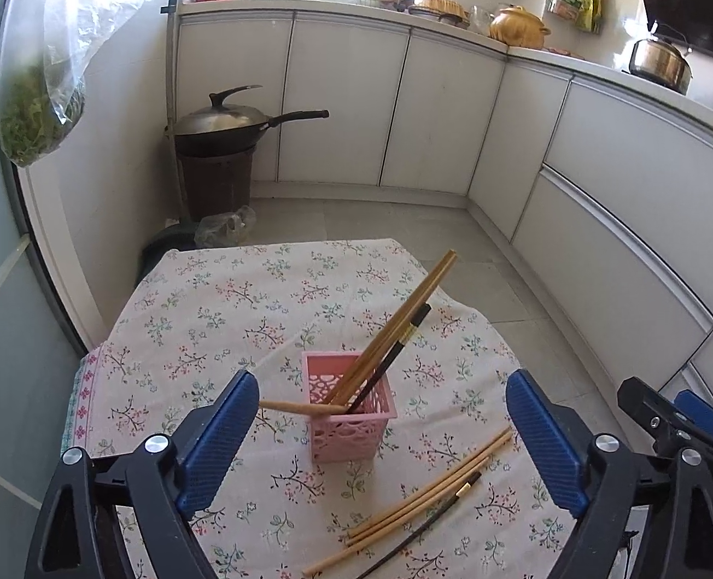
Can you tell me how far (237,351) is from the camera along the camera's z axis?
412mm

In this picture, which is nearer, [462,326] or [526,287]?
[462,326]

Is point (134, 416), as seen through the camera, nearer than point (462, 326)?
Yes

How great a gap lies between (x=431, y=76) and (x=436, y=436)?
3.828ft

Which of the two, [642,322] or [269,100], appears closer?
[642,322]

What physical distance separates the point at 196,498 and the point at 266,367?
34.2 centimetres

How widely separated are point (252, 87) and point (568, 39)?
4.908 ft

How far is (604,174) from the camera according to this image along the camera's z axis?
66.3 cm

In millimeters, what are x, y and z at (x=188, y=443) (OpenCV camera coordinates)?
(-49, 44, 81)

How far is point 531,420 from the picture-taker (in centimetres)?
9.4

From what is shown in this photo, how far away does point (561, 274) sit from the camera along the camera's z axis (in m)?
0.865

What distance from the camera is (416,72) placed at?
1008 millimetres

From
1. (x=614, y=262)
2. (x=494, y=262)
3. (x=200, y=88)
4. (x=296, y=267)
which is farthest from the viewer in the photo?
(x=494, y=262)

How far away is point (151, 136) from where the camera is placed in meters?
0.801

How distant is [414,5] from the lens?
1.036 metres

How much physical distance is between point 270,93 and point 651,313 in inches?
50.79

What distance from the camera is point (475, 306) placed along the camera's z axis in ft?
3.151

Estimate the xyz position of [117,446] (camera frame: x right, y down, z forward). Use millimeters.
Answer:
(-276, 176, 280)

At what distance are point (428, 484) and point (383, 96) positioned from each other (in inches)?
45.99

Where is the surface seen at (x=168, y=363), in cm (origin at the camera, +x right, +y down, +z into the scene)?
(-24.5, 9.5, 38.2)

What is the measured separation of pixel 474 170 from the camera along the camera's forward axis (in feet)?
4.319

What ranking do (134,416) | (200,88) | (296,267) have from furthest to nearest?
(200,88) → (296,267) → (134,416)

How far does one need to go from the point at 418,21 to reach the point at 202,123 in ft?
2.592
